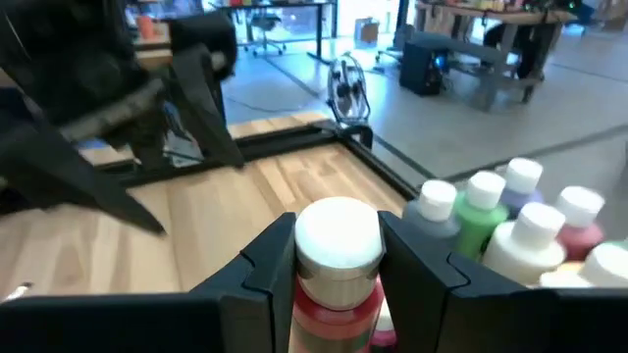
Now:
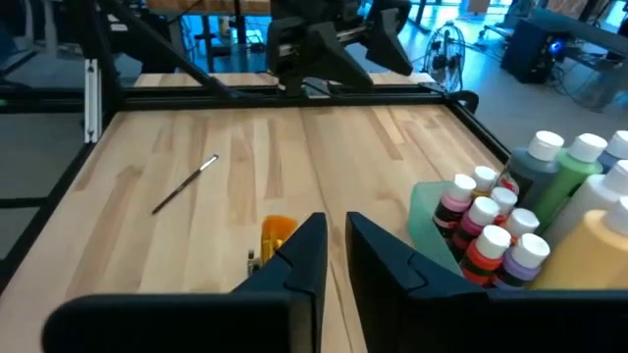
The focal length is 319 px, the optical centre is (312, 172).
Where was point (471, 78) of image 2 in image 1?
[376, 100]
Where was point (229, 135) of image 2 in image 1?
[57, 245]
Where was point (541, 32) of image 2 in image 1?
[425, 51]
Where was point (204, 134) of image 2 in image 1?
[18, 251]
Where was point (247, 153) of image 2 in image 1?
[82, 266]
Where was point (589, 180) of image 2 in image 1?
[497, 236]
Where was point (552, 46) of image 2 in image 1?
[437, 61]
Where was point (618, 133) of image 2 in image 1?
[511, 165]
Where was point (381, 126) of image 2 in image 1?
[268, 186]
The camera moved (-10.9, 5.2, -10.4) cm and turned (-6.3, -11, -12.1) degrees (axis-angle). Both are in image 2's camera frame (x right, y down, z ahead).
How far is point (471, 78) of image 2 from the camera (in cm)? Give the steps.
In image 1: (376, 100)
Lens distortion: small
Corrected for the turn = (376, 100) rotated by (6.3, 11, 12.1) degrees = (465, 80)
Parallax in x = 465 - 471 = -6 px, too small to triangulate
Estimated depth ≈ 303.0 cm
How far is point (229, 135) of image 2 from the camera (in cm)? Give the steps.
In image 1: (57, 245)
Lens distortion: small
Corrected for the turn = (57, 245) rotated by (6.3, 11, 12.1) degrees = (142, 161)
Parallax in x = 142 - 229 = -87 px
Pixels from centre = 142 - 312 = -170 px
Depth = (focal length * move right - pixels from centre * move ahead) / parallax = (319 * (-10.9) - (-170) * (-10.4)) / (-87) = (-3477.1 - 1768) / (-87) = -5245.1 / (-87) = 60.3 cm
